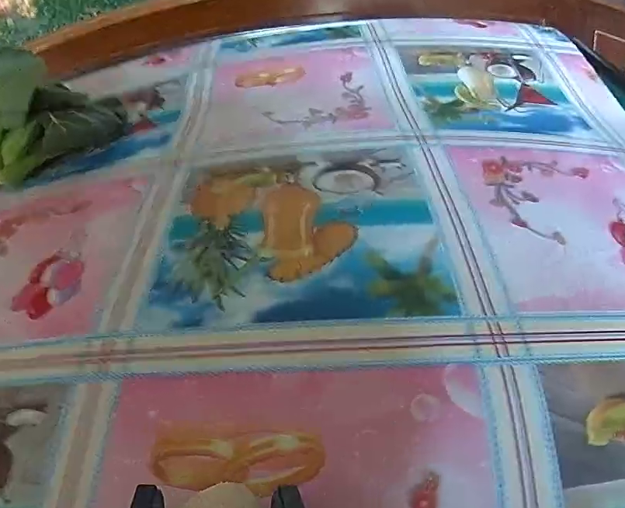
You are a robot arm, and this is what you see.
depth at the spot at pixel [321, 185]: 236 mm
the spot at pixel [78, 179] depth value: 280 mm
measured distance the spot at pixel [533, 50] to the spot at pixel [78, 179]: 366 mm
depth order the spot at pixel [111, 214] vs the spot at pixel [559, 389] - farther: the spot at pixel [111, 214]
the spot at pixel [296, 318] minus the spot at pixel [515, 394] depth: 31 mm
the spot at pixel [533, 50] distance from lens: 351 mm
